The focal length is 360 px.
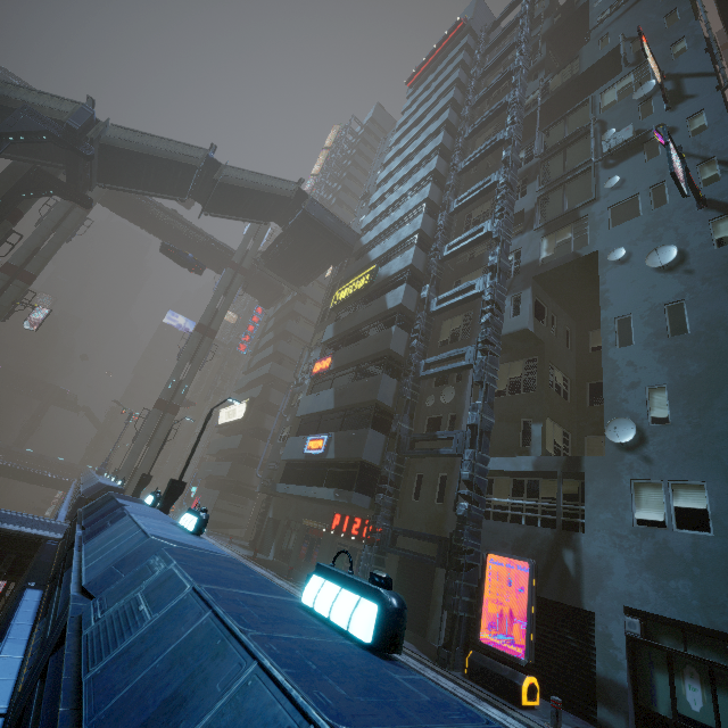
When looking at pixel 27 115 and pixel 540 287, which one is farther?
pixel 27 115

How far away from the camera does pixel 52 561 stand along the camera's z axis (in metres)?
11.0

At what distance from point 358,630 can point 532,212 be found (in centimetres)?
2218

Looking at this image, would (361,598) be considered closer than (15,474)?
Yes

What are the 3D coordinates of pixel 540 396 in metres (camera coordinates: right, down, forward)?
(7.91, 1.45, 16.28)

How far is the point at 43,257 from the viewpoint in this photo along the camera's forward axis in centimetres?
3269

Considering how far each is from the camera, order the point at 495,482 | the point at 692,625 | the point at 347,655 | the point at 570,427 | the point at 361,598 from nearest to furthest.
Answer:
the point at 347,655 → the point at 361,598 → the point at 692,625 → the point at 495,482 → the point at 570,427

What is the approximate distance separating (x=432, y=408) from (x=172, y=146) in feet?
82.8

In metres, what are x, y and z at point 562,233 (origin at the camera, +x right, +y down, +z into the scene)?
(9.68, -6.35, 17.75)

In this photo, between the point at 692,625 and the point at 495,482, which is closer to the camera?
the point at 692,625

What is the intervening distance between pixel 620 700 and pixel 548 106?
30.4m

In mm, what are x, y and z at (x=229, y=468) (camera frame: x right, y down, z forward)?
(-13933, 10758, 37625)

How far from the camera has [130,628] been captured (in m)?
3.20

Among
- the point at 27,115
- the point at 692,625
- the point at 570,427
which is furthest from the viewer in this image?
the point at 27,115

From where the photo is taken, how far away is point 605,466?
459 inches

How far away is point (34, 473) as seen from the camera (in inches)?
2133

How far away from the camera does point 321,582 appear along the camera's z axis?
3.54m

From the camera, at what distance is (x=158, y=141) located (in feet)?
81.8

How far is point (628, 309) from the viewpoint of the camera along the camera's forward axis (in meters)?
13.4

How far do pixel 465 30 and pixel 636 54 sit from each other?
22.9m

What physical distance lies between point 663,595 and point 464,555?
506 centimetres

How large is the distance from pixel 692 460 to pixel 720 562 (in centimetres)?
253

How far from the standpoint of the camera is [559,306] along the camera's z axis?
19.2m
